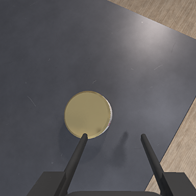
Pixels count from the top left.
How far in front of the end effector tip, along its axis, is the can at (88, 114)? Roughly 49 mm
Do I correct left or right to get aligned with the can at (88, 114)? Left
